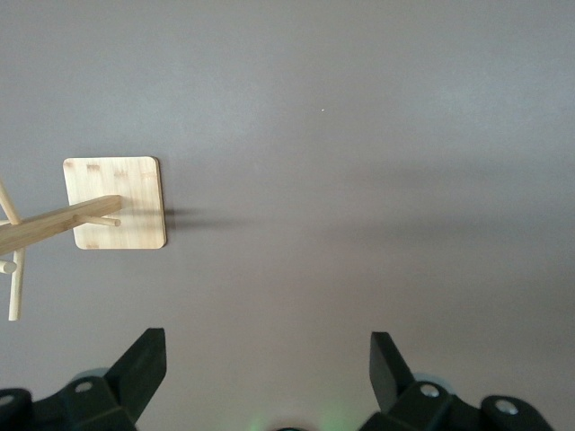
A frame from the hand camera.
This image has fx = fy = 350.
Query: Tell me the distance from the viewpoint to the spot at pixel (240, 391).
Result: 683 millimeters
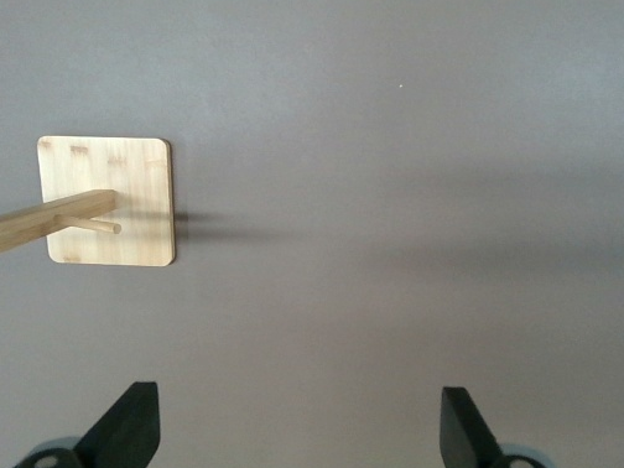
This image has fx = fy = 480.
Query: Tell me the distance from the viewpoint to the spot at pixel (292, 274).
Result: 618 millimeters
